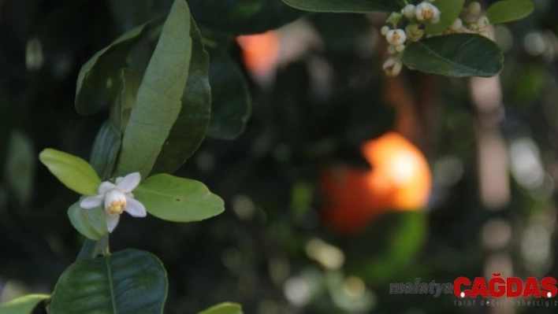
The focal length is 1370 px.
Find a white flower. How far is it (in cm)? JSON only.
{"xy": [117, 199], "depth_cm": 61.1}
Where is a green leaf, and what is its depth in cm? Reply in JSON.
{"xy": [189, 112], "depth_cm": 64.4}
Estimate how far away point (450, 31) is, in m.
0.668
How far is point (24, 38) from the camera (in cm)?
94.2
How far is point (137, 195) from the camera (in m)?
0.627
